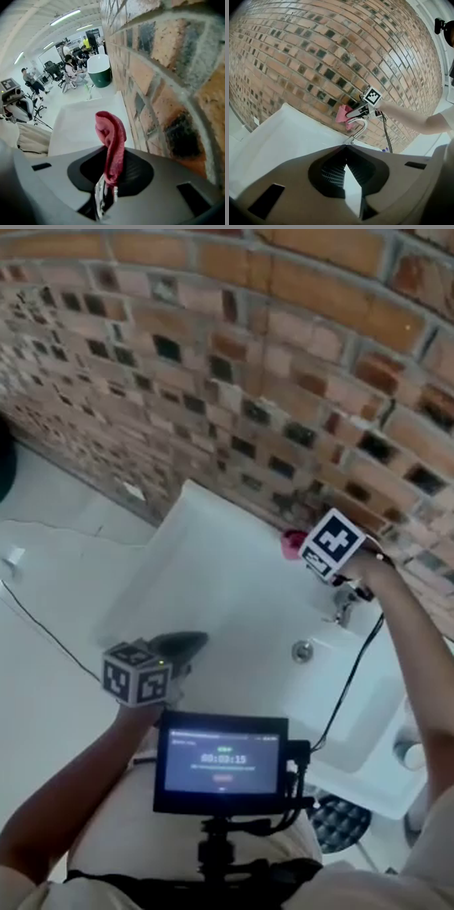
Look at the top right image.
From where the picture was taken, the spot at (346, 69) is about 310 mm away.
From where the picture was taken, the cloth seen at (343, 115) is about 346 mm away.
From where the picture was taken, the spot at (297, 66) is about 281 mm away.
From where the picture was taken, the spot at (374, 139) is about 588 mm away.
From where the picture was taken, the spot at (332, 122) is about 454 mm away.
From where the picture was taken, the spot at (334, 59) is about 284 mm away.
